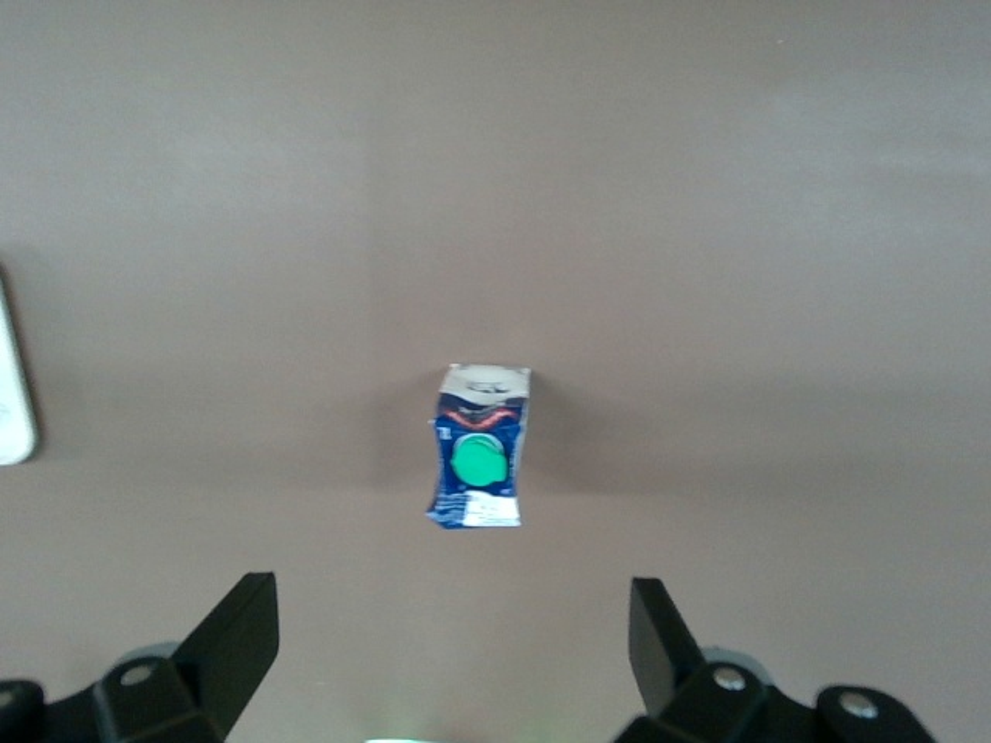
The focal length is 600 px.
(1) If the end effector travels 17 inches straight along where it's pointed, does it stop short of the round green cap? Return JSON.
Solution: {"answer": false}
(2) Is the gripper's aim off the round green cap by no more than 0.6 inches? Return JSON.
Solution: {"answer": false}
